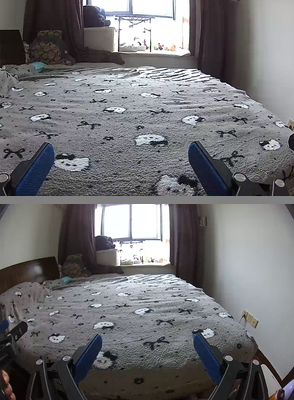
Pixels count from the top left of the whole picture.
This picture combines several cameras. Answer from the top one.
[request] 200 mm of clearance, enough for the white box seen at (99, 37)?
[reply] Nope
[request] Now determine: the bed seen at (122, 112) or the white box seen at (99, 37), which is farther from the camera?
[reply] The white box
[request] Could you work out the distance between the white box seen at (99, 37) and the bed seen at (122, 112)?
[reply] Approximately 1459 mm
